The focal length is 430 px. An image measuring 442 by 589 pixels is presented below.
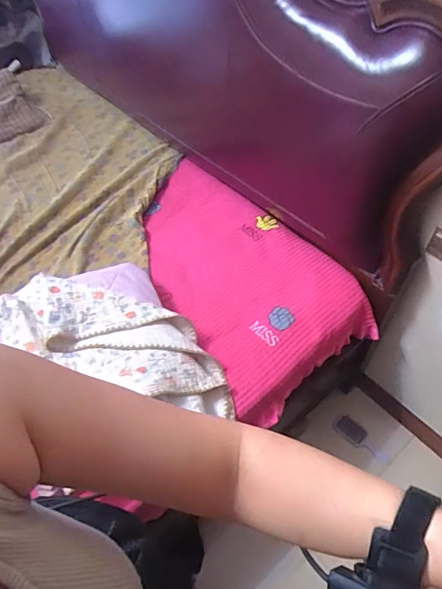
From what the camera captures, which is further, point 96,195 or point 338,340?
point 96,195

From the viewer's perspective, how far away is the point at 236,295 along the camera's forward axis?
1.17 m

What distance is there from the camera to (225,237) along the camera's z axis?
126.9 centimetres

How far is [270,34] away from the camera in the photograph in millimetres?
885

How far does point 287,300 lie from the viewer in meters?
1.14

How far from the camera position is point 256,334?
3.506ft

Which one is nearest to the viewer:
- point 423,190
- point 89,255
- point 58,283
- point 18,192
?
point 423,190

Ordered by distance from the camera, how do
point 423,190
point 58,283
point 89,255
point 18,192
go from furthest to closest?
1. point 18,192
2. point 89,255
3. point 58,283
4. point 423,190

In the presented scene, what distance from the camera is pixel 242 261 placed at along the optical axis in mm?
1228

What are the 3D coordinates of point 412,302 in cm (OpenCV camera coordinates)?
(51.7, 2.1, 116.7)

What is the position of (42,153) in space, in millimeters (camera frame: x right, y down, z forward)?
(-624, -492, 1512)

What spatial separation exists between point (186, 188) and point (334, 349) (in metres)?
0.64

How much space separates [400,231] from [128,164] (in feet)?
2.94

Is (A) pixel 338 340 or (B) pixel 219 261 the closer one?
(A) pixel 338 340

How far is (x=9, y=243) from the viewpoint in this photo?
4.102ft

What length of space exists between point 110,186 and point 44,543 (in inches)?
47.94

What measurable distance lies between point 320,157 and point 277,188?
232 mm

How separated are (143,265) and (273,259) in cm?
36.9

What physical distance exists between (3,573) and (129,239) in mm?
1071

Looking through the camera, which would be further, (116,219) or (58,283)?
(116,219)

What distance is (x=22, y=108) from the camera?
151.6 cm

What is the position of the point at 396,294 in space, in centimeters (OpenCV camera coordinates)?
(45.7, 0.1, 112.8)

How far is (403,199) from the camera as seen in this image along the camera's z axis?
0.95 m
